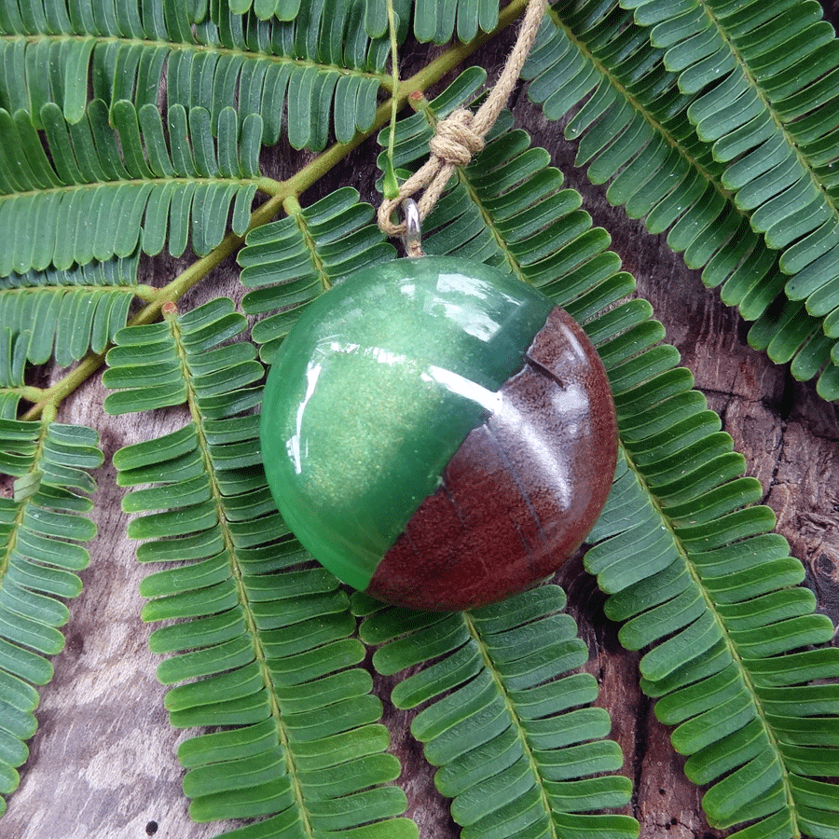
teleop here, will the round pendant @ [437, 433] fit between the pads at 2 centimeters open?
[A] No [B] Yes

[A]

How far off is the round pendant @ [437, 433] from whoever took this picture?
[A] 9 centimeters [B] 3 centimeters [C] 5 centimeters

[A]

